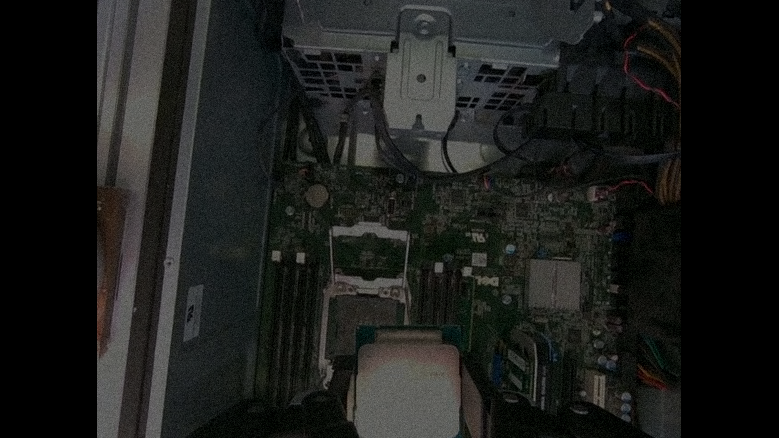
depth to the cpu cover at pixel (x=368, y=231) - 314mm.
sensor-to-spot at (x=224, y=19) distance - 213mm.
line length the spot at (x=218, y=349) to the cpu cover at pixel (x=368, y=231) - 144mm.
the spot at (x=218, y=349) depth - 239mm.
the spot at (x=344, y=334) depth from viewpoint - 308mm.
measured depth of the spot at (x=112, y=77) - 346mm.
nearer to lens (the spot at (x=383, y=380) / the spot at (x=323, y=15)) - The spot at (x=383, y=380).
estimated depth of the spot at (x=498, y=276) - 315mm.
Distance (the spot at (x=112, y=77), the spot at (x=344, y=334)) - 332mm.
